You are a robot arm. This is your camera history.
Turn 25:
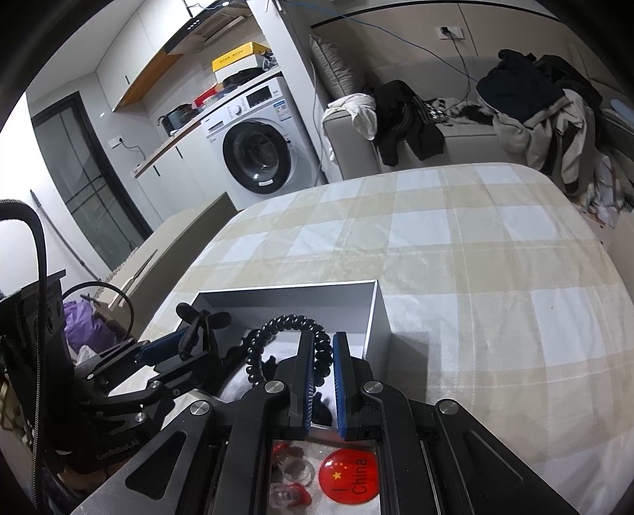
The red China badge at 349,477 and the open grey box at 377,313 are 112 millimeters apart.
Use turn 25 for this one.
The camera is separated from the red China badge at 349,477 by 115 millimeters.
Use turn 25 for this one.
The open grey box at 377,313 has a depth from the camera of 148 millimeters.
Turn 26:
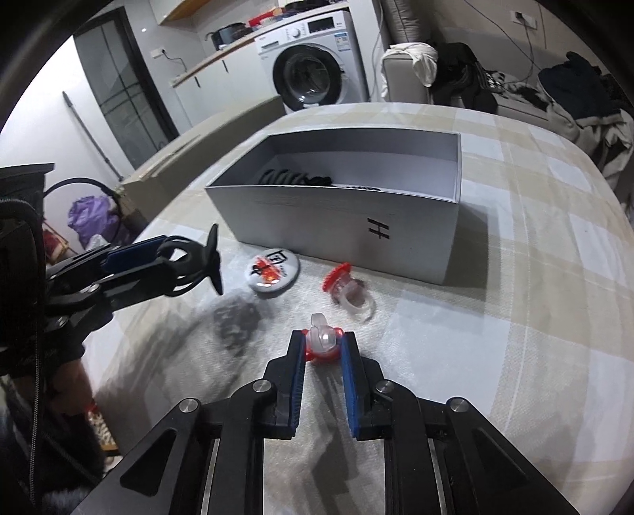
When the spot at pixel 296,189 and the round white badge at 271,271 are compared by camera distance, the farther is the round white badge at 271,271.
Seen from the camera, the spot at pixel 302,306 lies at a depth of 158 millimeters.
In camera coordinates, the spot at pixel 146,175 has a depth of 367 millimeters.
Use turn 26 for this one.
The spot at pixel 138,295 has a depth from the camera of 99 millimeters.
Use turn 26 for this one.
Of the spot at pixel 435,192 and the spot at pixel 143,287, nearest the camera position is the spot at pixel 143,287.
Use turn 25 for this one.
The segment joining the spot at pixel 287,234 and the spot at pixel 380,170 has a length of 764 millimeters.
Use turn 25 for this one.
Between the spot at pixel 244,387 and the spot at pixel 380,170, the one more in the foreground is the spot at pixel 244,387.
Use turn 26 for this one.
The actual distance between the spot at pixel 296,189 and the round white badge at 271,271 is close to 67 millimeters.
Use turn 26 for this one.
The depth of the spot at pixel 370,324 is 140 millimeters.
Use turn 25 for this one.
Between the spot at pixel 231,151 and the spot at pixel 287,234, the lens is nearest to the spot at pixel 287,234.
